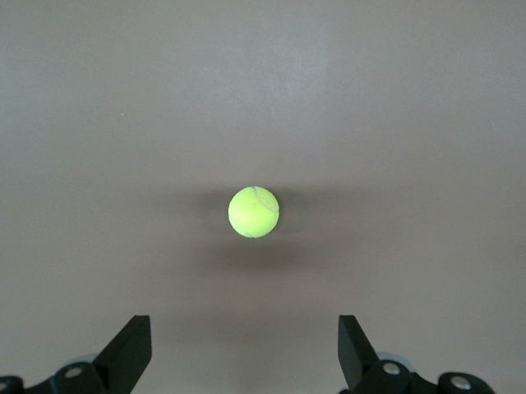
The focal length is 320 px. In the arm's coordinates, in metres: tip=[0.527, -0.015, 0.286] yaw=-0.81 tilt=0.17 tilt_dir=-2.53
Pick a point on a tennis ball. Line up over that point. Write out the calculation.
Tennis ball: at (255, 207)
Spot straight below the gripper: (262, 201)
Gap right in the image ~ -0.009 m
Gap up in the image ~ -0.007 m
Image right, in the arm's axes = (cos(yaw), sin(yaw)) = (cos(-0.81), sin(-0.81)) = (0.689, -0.724)
Image up, in the arm's axes = (-sin(yaw), cos(yaw)) = (0.724, 0.689)
Move = gap right * image right + gap up * image up = -0.009 * (0.689, -0.724) + (-0.007) * (0.724, 0.689) = (-0.011, 0.002) m
New position = tip + move = (0.527, -0.015) + (-0.011, 0.002) = (0.516, -0.013) m
Distance to move = sqrt((-0.011)**2 + 0.002**2) = 0.011 m
Lined up before the move (within 0.02 m)? 0.011 < 0.02, so yes
